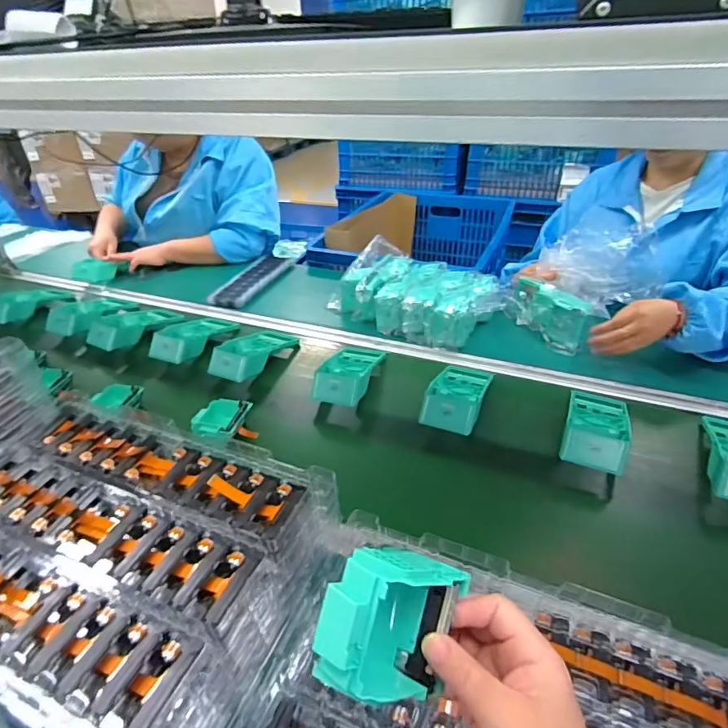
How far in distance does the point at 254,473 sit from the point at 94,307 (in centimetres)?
81.6

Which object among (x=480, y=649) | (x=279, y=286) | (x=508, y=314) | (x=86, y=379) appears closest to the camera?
(x=480, y=649)

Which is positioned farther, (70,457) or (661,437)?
(661,437)

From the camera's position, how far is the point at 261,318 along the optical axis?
3.459 ft

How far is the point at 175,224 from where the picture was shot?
4.403 ft

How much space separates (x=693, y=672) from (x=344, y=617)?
0.35 meters

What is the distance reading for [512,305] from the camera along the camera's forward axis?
3.535 ft

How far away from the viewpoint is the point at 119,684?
33.2cm

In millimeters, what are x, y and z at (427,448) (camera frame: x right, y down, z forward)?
(91, 125, 708)

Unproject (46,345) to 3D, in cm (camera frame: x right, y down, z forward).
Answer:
(-69.4, -4.1, 102.1)

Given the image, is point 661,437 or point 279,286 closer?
point 661,437

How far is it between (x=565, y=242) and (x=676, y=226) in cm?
20.8

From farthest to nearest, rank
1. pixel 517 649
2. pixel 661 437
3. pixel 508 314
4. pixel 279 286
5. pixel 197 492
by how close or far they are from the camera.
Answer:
pixel 279 286 → pixel 508 314 → pixel 661 437 → pixel 197 492 → pixel 517 649

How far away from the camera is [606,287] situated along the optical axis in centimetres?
105.8

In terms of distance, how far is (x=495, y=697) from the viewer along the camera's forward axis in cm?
25.4

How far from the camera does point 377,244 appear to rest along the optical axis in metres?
1.16

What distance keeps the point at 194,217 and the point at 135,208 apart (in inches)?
6.83

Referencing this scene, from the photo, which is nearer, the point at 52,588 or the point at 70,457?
the point at 52,588

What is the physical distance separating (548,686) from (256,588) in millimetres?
234

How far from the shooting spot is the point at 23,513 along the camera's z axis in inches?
17.86

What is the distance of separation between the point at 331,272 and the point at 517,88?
1.01 m

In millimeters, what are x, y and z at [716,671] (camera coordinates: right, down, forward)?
(297, 261, 412)

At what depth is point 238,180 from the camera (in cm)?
132.7
